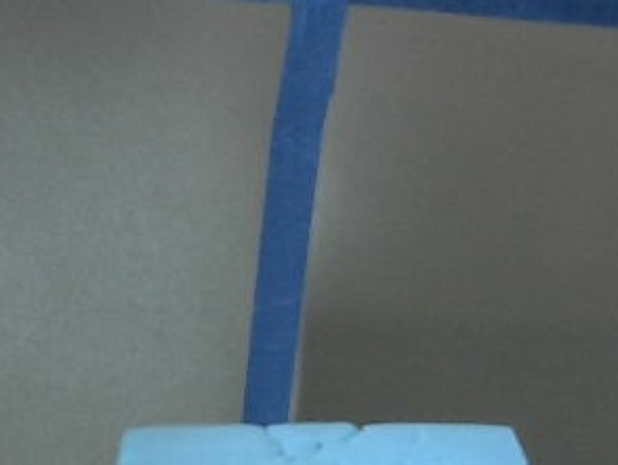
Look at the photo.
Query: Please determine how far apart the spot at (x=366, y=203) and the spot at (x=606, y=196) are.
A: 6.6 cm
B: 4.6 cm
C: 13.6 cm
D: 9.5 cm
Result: B
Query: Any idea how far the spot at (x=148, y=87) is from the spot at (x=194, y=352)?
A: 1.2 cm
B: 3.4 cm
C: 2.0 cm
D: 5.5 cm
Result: D
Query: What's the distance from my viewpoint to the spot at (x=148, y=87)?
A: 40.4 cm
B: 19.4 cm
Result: B
